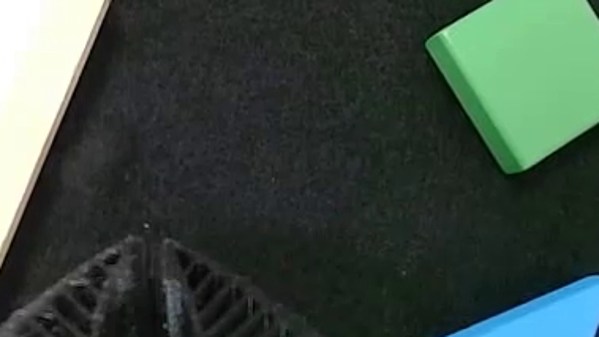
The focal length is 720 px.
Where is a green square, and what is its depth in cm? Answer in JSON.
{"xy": [534, 67], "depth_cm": 16.0}
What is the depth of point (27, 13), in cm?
15.0
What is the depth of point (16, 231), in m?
0.146
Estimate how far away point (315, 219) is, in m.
0.156
